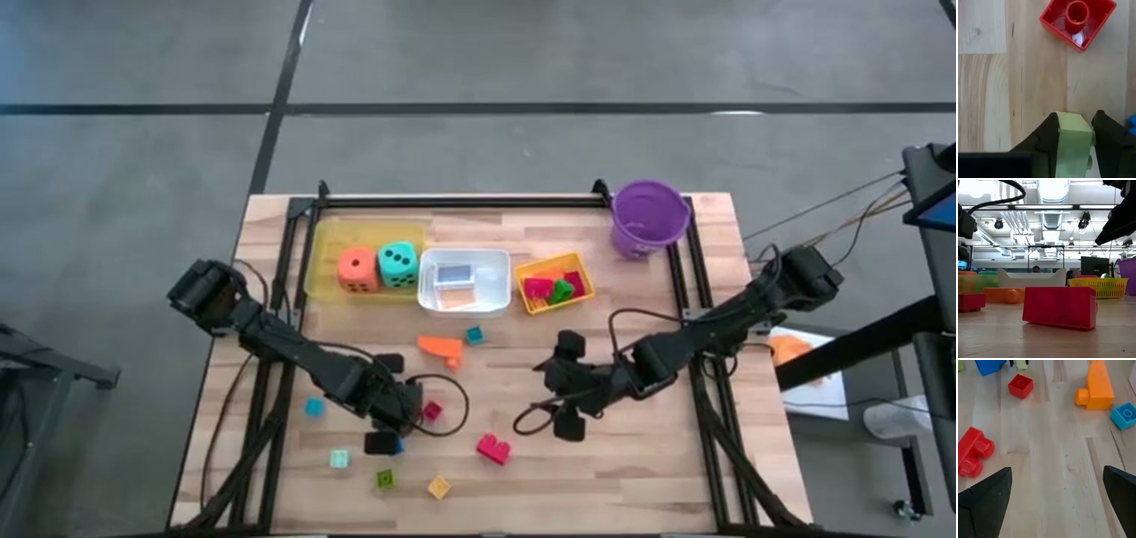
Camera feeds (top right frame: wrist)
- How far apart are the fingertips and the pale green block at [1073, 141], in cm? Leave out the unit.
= 2.4
